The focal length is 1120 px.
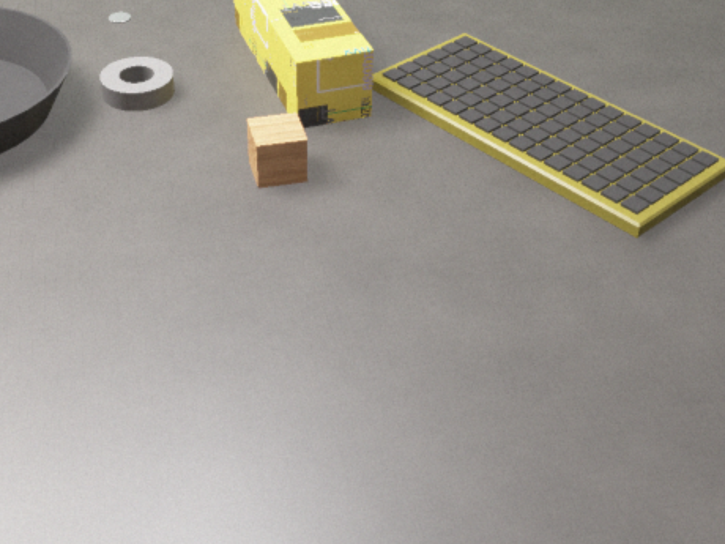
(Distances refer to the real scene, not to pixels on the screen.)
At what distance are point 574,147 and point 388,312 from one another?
247 mm

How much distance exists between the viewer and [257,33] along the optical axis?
103.6 cm

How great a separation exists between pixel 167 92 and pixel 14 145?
144 millimetres

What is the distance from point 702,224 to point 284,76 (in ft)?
1.218

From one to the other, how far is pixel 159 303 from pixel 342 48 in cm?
29.2

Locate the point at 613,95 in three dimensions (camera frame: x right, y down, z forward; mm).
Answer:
(230, -162, 1025)

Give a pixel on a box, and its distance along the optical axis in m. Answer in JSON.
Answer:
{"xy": [303, 40], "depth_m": 0.955}

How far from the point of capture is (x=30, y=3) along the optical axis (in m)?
1.145

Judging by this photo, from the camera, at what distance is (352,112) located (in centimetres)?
97.8

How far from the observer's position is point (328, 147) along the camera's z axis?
94.9 centimetres

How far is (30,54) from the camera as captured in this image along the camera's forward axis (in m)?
1.030

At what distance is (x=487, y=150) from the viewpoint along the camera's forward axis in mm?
940

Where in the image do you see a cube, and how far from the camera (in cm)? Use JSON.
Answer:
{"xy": [278, 150], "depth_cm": 88.2}

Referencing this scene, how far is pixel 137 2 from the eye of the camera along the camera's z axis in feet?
3.782

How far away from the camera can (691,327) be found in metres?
0.785

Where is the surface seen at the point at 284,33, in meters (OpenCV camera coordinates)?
(-0.068, -0.207, 0.964)
